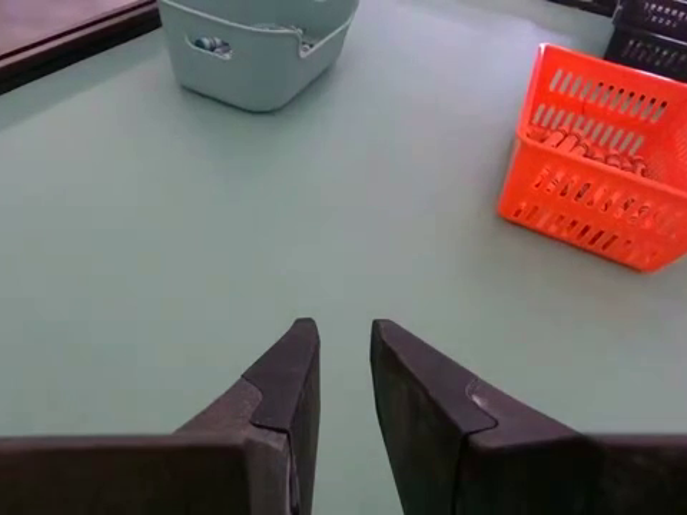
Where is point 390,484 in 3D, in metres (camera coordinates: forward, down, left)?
(0.181, 0.088, -0.018)

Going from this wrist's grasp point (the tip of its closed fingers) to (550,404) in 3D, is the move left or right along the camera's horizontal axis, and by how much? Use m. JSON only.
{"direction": "right", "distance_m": 0.092}

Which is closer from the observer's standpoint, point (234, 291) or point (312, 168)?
point (234, 291)

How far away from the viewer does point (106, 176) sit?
265 mm

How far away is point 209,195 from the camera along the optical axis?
26.9cm

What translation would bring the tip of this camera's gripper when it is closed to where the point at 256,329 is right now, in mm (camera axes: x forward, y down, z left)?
(105, 14, 41)

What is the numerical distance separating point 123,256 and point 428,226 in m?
0.17

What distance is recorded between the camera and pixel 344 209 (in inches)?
11.12

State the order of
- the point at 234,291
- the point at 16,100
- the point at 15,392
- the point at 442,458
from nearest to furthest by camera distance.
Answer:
the point at 442,458, the point at 15,392, the point at 234,291, the point at 16,100

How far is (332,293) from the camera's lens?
0.24 metres

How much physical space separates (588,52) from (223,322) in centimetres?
50.1

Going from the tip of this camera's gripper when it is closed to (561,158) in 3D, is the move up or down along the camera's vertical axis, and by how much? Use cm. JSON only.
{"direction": "up", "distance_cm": 7.0}

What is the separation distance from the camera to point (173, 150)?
28.8 cm

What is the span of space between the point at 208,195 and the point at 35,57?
0.18 m

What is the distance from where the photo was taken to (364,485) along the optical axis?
0.18 meters

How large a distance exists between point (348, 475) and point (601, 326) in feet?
0.52

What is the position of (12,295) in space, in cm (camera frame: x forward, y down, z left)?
(20.5, 1.8, 15.7)

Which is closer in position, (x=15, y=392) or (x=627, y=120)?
(x=15, y=392)

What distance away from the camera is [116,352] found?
0.647 ft

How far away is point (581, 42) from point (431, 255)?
41.7 cm

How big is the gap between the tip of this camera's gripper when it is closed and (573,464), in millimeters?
73

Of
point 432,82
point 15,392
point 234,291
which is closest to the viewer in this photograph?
point 15,392

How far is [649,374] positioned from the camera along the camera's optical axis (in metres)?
0.24

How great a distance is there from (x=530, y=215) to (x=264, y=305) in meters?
0.16

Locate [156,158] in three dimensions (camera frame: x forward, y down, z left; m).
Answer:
(0.282, -0.063, 0.118)

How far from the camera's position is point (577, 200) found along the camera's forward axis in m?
0.26

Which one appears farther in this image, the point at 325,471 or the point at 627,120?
the point at 627,120
